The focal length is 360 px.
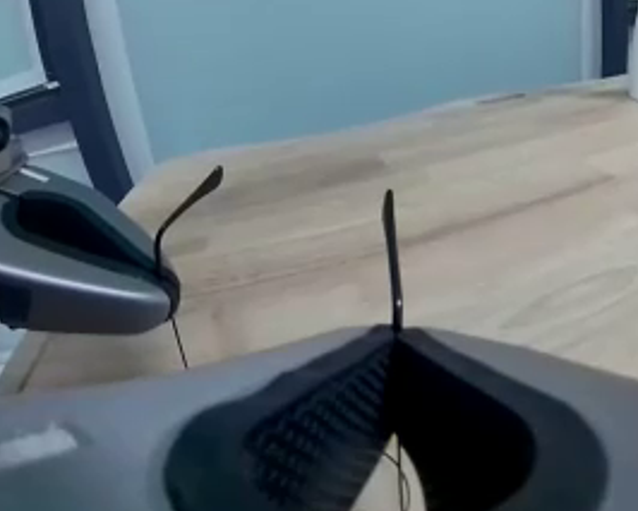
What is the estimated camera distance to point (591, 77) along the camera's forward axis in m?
1.00

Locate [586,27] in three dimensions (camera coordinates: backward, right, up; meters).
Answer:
(-0.890, 0.939, 0.768)

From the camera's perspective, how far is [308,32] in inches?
33.14

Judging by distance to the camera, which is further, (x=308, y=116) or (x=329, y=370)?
(x=308, y=116)

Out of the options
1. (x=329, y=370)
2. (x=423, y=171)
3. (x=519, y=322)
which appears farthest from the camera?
(x=423, y=171)

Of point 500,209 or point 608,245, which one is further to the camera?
point 500,209

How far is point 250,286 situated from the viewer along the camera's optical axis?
30.6cm

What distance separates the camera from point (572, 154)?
367 mm

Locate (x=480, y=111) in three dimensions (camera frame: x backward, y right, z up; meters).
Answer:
(-0.582, 0.294, 0.256)

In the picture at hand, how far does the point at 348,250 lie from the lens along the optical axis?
12.52 inches

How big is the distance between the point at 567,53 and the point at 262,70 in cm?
105.1

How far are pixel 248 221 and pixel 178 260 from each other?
0.275ft

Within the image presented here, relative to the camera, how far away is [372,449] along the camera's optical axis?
0.355 feet

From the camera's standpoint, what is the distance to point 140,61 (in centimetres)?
83.8

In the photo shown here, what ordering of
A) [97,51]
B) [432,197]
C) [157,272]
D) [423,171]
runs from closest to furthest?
1. [157,272]
2. [432,197]
3. [423,171]
4. [97,51]

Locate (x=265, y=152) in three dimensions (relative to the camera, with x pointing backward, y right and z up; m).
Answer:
(-0.610, -0.096, 0.172)

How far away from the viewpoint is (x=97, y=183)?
35.49 inches

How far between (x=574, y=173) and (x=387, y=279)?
25.3 centimetres

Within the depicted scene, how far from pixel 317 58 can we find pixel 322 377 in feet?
3.16

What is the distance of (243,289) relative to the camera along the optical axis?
0.30m

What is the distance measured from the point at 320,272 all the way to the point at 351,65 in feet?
2.64

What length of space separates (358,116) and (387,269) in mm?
812

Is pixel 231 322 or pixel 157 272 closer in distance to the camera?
pixel 157 272
